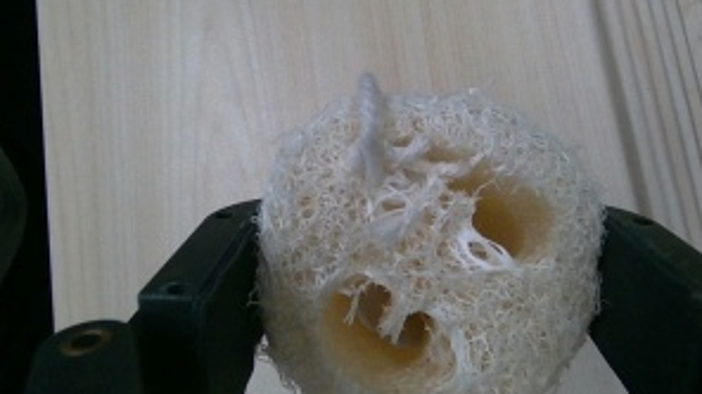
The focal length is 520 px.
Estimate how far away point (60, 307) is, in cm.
18.6
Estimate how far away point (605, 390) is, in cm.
16.4
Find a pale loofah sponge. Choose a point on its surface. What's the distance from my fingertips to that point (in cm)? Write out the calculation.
Where the fingertips would meet: at (414, 226), depth ~ 11.2 cm
Pale loofah sponge: at (432, 207), depth ~ 7.1 cm
Ahead = object depth - fingertip depth = 7.1 - 11.2 = -4.1 cm
Right of the fingertips ~ -0.1 cm
Down from the fingertips ~ -0.5 cm
Total distance = sqrt(ahead**2 + right**2 + down**2) = sqrt((-4.1)**2 + (-0.1)**2 + (-0.5)**2) = 4.1 cm
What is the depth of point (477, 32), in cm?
18.5
